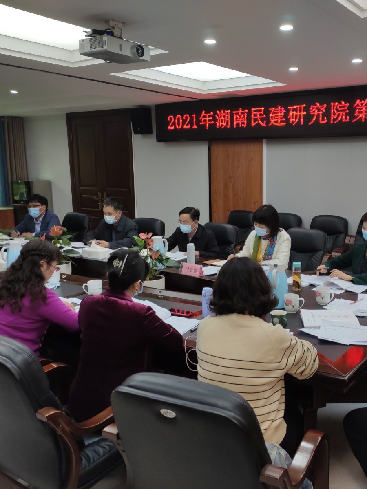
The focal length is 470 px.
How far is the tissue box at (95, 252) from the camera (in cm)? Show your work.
Edge pixels: (82, 249), (110, 252)
Physical size: about 26.0 cm
Size in pixels = sqrt((110 - 82)^2 + (252 - 249)^2) = 28 px
Depth = focal length * physical size / size in pixels = 470 * 26.0 / 28 = 436.4 cm
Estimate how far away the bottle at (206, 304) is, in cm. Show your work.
Edge pixels: (207, 287), (207, 316)
Physical size: about 16.1 cm
Size in pixels = 316 - 287 = 29 px
Depth = focal length * physical size / size in pixels = 470 * 16.1 / 29 = 260.9 cm
